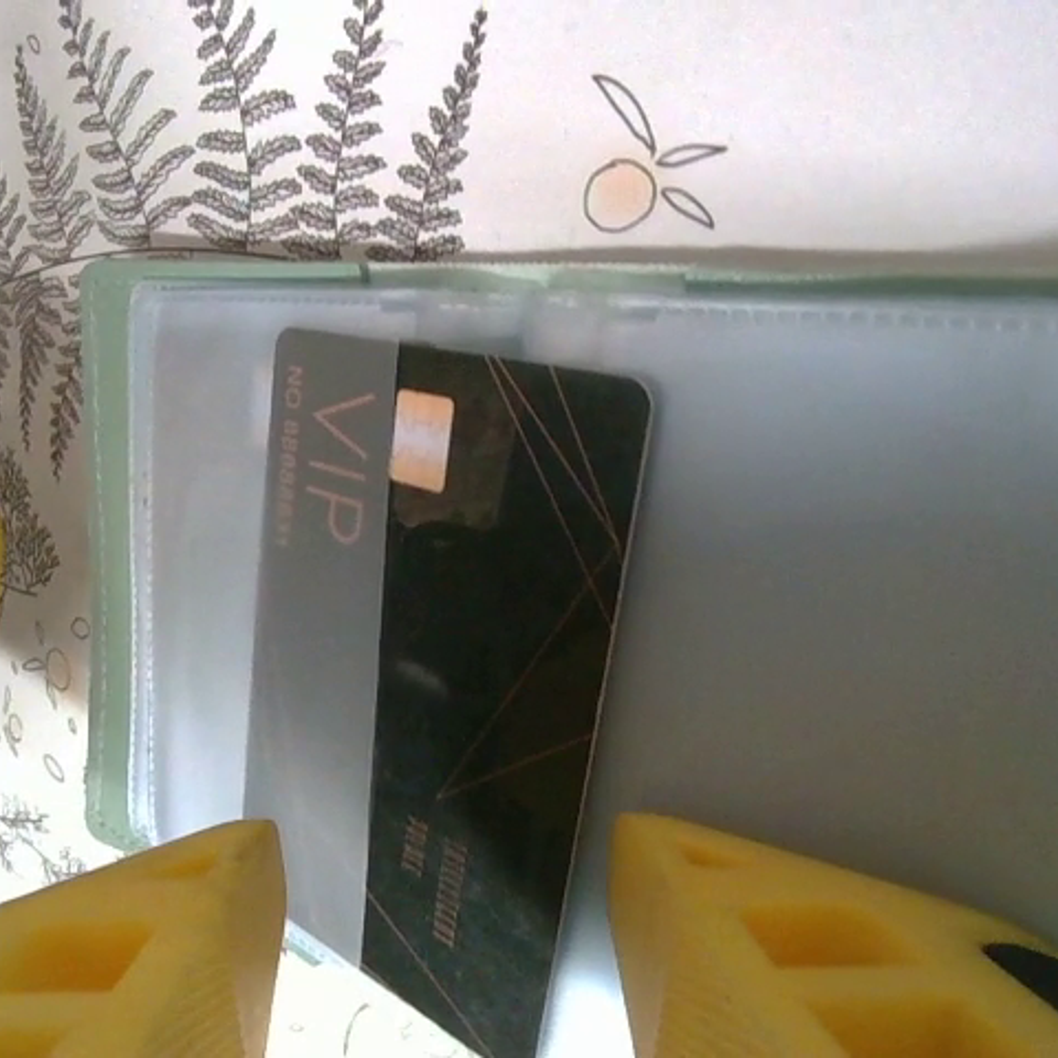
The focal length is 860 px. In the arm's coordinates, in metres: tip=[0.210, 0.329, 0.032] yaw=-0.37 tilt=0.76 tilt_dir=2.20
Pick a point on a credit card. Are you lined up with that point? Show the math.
Credit card: pixel (472, 662)
Spot straight below the gripper: (524, 811)
Gap right in the picture ≈ -0.007 m
Gap up in the picture ≈ 0.018 m
Picture right, in the arm's axes = (cos(yaw), sin(yaw)) = (cos(-0.37), sin(-0.37)) = (0.932, -0.362)
Picture up, in the arm's axes = (-sin(yaw), cos(yaw)) = (0.362, 0.932)
Move = gap right × picture right + gap up × picture up = -0.007 × (0.932, -0.362) + 0.018 × (0.362, 0.932) = (0.000, 0.019) m
Goal = tip + move = (0.210, 0.329) + (0.000, 0.019) = (0.210, 0.348) m
Length of the move = √(0.000² + 0.019²) = 0.019 m
Lined up (within 0.02 m)? 0.019 < 0.02, so yes
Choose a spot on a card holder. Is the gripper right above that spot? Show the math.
Card holder: pixel (113, 552)
Spot straight below the gripper: (524, 811)
Gap right in the picture ≈ -0.087 m
Gap up in the picture ≈ 0.028 m
Picture right, in the arm's axes = (cos(yaw), sin(yaw)) = (cos(-0.37), sin(-0.37)) = (0.932, -0.362)
Picture up, in the arm's axes = (-sin(yaw), cos(yaw)) = (0.362, 0.932)
Move = gap right × picture right + gap up × picture up = -0.087 × (0.932, -0.362) + 0.028 × (0.362, 0.932) = (-0.071, 0.058) m
Goal = tip + move = (0.210, 0.329) + (-0.071, 0.058) = (0.139, 0.387) m
Length of the move = √((-0.071)² + 0.058²) = 0.092 m
Lined up (within 0.02 m)? 0.092 ≥ 0.02, so no
